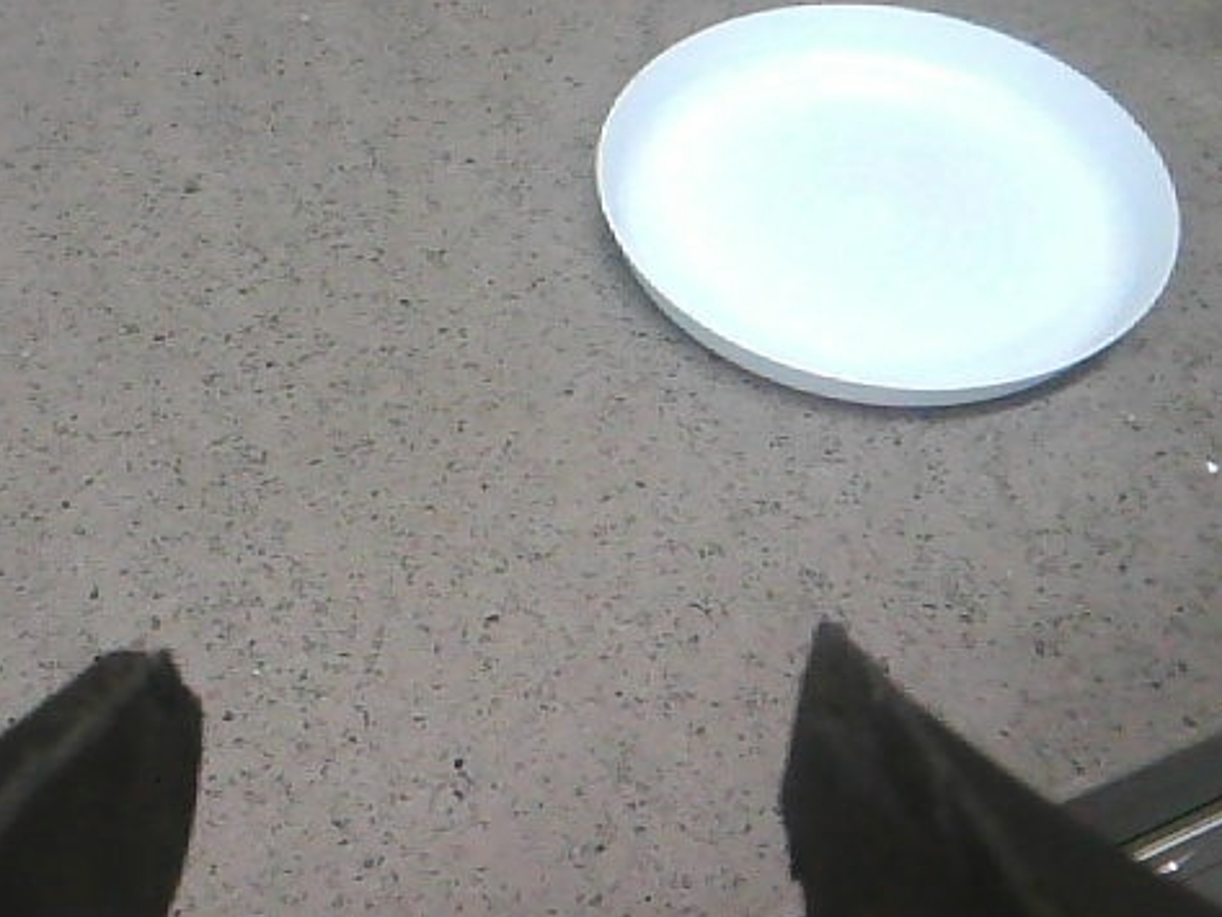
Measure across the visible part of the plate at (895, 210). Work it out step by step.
Real size ≈ 18.3 cm
Edges: (603, 205), (1176, 205)
Size in pixels = 1176 − 603 = 573 px
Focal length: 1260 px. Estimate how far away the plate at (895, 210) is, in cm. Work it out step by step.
Depth = focal length × real size / size in pixels = 1260 × 18.3 / 573 = 40.2 cm
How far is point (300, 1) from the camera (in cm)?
50.8
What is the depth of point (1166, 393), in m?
0.382
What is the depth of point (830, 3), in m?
0.503
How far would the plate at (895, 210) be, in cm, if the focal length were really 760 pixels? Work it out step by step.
Depth = focal length × real size / size in pixels = 760 × 18.3 / 573 = 24.3 cm
